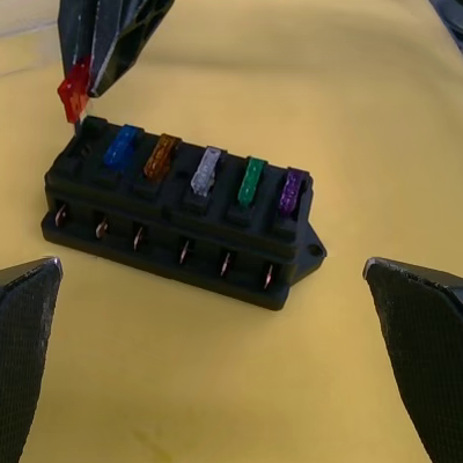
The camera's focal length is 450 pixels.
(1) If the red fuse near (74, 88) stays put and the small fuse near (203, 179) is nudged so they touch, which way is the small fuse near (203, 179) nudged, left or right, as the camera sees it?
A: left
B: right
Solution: A
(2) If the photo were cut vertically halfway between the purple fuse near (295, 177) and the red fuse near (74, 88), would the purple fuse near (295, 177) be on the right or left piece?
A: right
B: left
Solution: A
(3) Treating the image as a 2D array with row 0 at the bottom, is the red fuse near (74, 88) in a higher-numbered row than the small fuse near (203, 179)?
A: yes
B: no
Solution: A
